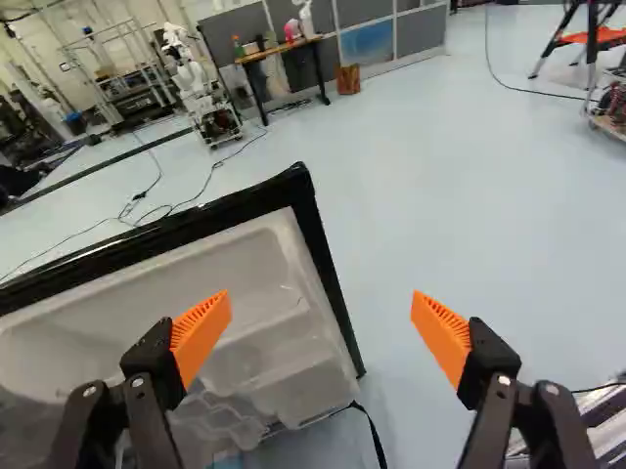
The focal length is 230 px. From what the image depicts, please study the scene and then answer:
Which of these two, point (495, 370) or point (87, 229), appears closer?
point (495, 370)

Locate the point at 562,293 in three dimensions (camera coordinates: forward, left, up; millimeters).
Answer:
(881, -927, -190)

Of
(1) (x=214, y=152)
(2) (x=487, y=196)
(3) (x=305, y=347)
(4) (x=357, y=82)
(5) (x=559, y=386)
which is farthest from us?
(4) (x=357, y=82)

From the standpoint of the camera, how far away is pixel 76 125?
504.0cm

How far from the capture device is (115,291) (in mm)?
282

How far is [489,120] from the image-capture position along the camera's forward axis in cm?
191.7

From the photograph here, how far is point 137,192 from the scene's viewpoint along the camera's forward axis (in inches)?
94.95

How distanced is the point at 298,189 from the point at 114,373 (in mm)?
382

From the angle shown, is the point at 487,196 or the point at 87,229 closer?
the point at 487,196

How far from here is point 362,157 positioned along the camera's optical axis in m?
1.93

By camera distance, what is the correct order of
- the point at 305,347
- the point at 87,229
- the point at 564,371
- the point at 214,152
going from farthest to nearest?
the point at 214,152 → the point at 87,229 → the point at 564,371 → the point at 305,347

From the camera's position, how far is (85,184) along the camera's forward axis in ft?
9.81

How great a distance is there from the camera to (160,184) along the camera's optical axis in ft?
8.03

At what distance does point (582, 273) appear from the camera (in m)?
0.92

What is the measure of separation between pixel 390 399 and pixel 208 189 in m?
2.13

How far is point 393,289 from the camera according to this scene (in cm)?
104.0

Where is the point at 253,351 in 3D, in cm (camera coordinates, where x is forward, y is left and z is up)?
(43.8, 13.0, -20.1)

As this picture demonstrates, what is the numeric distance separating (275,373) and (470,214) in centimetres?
126.6

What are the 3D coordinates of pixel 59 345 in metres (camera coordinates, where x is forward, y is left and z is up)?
(0.296, 0.350, -0.134)

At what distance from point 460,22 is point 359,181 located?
17.034ft

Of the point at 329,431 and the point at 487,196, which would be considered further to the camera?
the point at 487,196

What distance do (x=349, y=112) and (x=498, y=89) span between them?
1512 mm

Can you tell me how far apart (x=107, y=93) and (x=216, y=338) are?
6.73 meters
